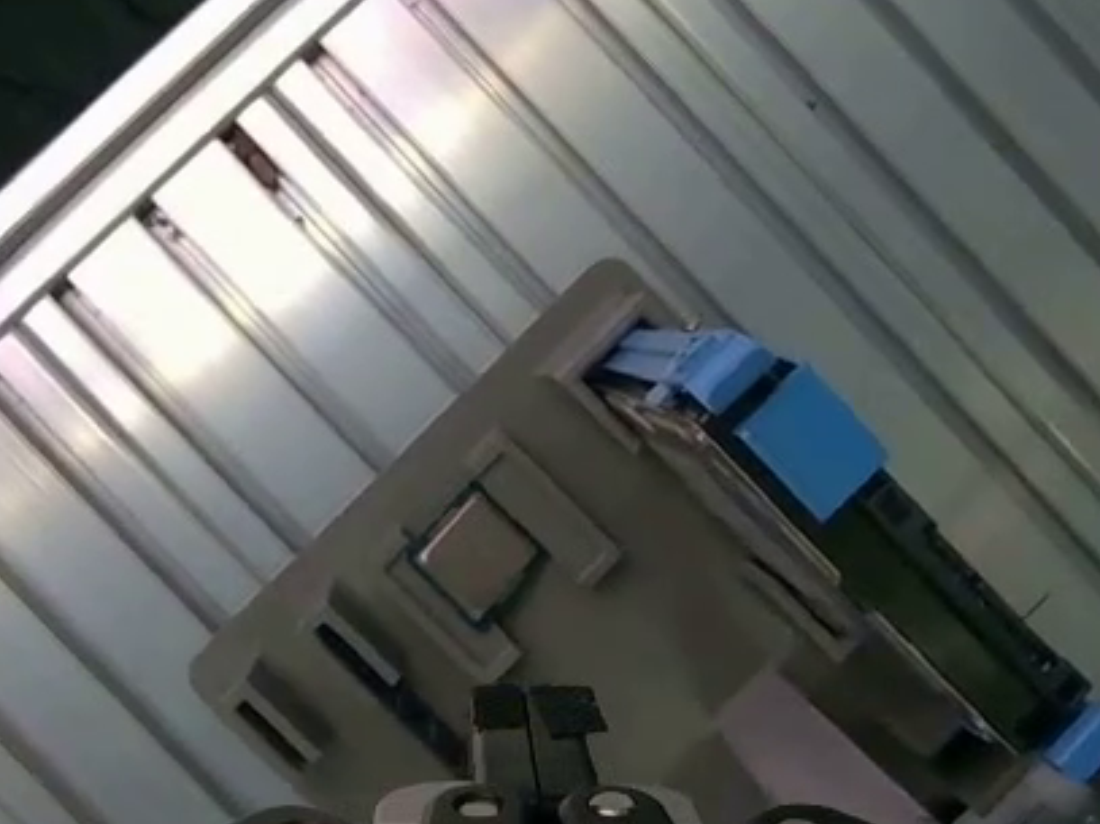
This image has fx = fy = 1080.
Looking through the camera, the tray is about 14.5 inches away.
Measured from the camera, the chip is 14.1 inches away.
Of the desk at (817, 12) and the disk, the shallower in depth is the disk.
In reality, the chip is 1.3 inches wide.
